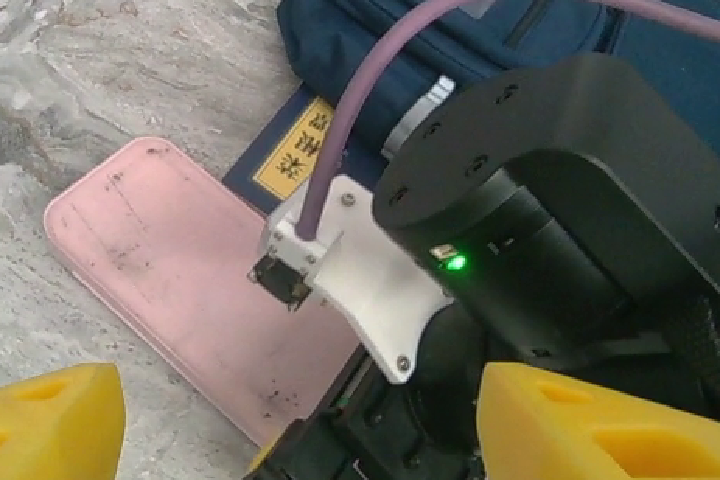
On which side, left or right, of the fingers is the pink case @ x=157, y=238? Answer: left
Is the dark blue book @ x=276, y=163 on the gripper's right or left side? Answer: left
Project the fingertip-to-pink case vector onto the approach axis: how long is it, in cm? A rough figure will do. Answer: 23
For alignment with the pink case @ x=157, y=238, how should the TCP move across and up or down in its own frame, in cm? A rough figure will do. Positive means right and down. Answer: [-8, 12]
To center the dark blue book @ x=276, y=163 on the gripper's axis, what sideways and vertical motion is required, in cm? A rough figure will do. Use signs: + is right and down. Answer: [-1, 9]
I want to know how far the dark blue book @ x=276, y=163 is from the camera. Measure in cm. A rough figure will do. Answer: 39
